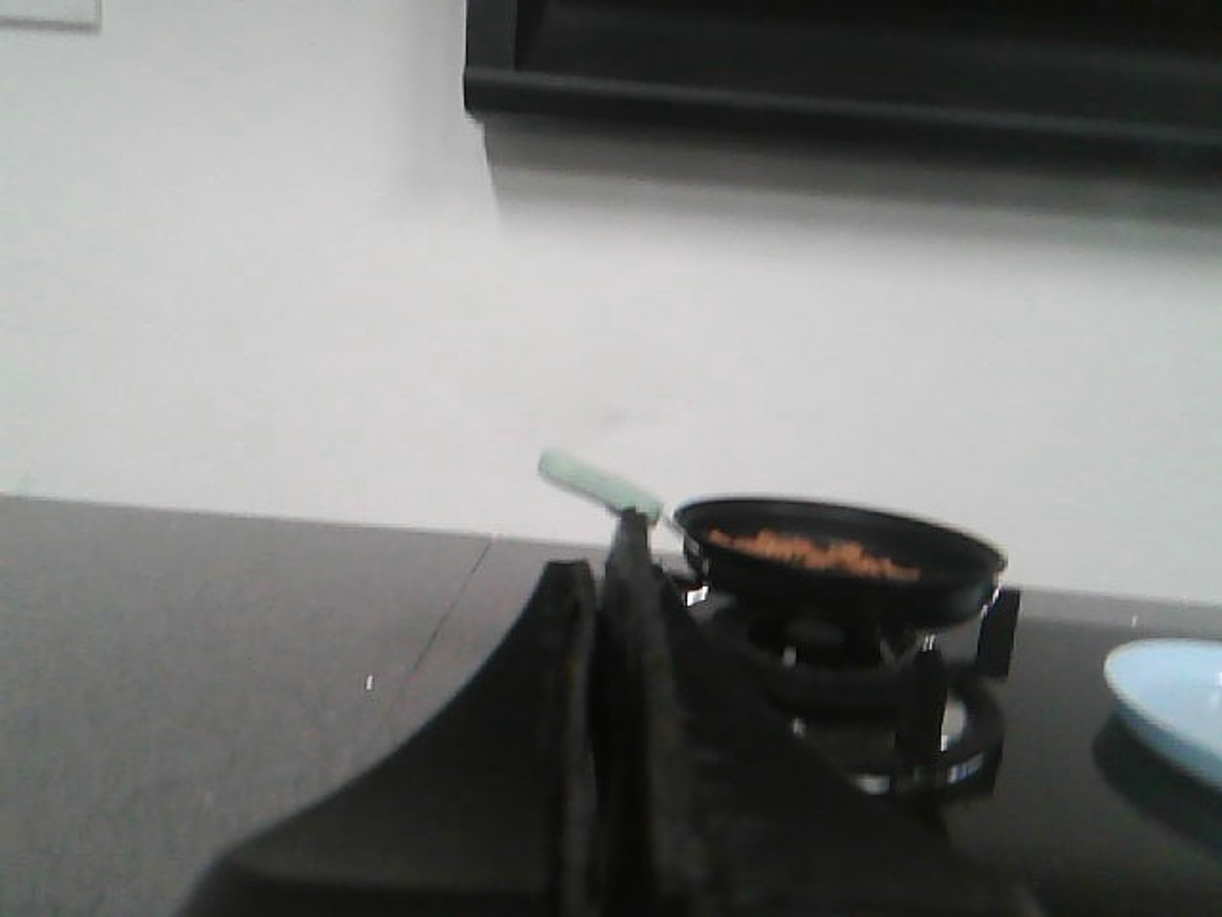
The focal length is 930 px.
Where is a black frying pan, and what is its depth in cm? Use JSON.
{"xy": [902, 539], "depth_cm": 53.0}
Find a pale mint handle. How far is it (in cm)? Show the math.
Pixel: (562, 469)
Edges: (539, 459), (661, 514)
Apparent span = √((661 - 539)² + (514 - 459)²) = 134 px
Actual span ≈ 6.3 cm
Depth = focal length × actual span / apparent span = 930 × 6.3 / 134 = 43.7 cm
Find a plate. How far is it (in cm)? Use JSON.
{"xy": [1165, 682], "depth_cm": 52.4}
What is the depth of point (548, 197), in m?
0.722
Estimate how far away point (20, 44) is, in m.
0.712
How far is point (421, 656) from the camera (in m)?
0.511
